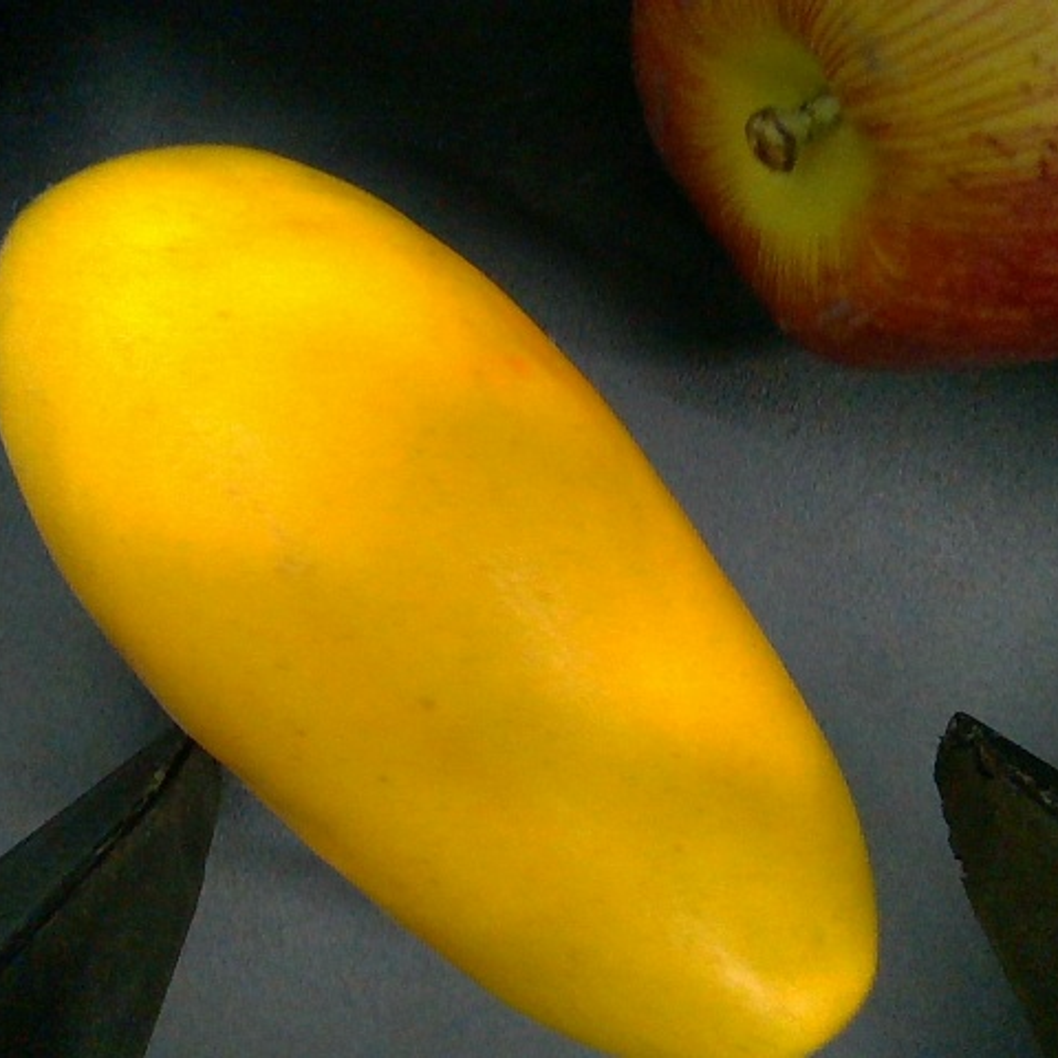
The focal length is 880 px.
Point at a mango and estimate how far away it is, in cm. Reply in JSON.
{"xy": [422, 598], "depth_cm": 7.5}
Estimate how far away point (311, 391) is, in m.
0.07
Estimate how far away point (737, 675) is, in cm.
8.7
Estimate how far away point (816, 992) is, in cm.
8.2
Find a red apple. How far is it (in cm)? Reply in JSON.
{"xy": [929, 175], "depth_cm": 7.7}
